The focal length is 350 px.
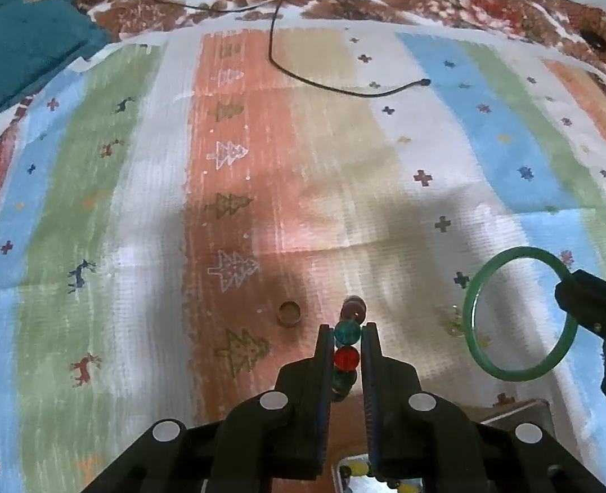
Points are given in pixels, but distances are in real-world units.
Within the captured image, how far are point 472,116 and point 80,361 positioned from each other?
501mm

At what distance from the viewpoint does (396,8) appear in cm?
54.4

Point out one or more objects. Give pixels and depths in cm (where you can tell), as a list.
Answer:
- multicoloured bead bracelet (348, 358)
- black cable (340, 91)
- striped cloth (250, 161): 33.1 cm
- metal tray (515, 413)
- small brown ring (288, 314)

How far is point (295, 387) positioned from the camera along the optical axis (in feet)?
0.28

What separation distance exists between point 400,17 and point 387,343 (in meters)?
0.59

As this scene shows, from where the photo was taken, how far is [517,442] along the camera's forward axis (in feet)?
0.18

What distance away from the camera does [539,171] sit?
343 millimetres

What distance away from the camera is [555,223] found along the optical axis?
302 millimetres

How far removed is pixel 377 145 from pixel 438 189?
0.263 ft

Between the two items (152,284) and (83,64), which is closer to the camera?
(152,284)

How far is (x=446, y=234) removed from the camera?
0.967 ft

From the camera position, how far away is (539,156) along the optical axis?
1.172ft

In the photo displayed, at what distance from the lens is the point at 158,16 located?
512 millimetres

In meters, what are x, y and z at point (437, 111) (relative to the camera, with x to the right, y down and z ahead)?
(0.163, -0.169, 0.384)

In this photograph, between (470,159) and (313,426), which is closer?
(313,426)

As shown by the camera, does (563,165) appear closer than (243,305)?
No

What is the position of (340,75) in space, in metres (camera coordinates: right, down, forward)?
(0.044, -0.222, 0.410)

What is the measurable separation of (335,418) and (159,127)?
1.121ft
